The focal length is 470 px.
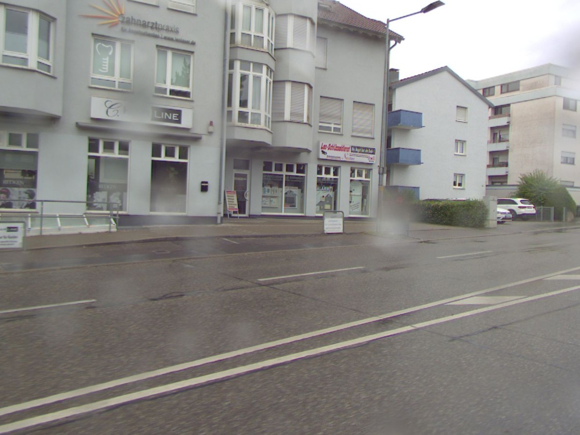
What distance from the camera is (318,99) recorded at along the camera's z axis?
23050 millimetres

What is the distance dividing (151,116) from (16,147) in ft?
14.3

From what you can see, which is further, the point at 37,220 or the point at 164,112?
the point at 164,112

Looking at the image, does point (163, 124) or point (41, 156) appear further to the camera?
point (163, 124)

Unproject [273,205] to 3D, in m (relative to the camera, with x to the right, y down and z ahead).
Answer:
(-0.84, -0.54, 22.61)

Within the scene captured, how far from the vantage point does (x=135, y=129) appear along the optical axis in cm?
1557

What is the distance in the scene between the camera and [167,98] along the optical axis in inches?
631

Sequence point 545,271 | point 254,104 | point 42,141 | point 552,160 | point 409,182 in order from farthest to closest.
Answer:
point 552,160
point 409,182
point 254,104
point 42,141
point 545,271

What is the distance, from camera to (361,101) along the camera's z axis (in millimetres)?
24538

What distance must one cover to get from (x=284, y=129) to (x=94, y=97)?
8.22 m

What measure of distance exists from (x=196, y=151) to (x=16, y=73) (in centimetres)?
624

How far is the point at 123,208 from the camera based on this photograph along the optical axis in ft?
51.1

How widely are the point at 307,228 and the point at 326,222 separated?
1012 millimetres

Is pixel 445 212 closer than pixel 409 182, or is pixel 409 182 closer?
pixel 445 212

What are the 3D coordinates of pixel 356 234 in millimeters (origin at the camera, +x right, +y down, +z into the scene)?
(2221, 565, 16363)

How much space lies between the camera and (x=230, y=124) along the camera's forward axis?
716 inches

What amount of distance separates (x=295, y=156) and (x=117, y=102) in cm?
970

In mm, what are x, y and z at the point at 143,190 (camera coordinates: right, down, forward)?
(-5084, -898, 15840)

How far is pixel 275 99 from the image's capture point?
66.8 feet

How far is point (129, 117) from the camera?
15416mm

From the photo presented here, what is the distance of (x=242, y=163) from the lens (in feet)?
85.0

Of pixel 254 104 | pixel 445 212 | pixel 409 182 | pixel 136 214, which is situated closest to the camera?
pixel 136 214

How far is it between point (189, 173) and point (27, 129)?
17.9ft
